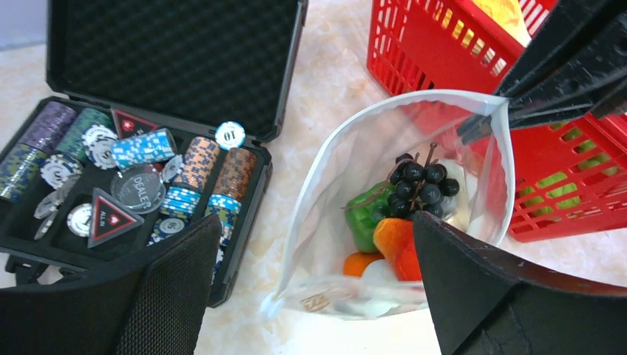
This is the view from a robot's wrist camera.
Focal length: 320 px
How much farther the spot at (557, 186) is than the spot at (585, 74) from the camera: 18 cm.
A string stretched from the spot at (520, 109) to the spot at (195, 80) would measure 40 cm.
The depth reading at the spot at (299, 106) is 54 cm.
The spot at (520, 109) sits 20 cm from the camera.
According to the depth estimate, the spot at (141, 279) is 8 cm from the camera.
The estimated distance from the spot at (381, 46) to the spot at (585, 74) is 38 cm.
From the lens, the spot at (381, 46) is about 51 cm away.
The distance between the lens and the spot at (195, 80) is 45 cm.
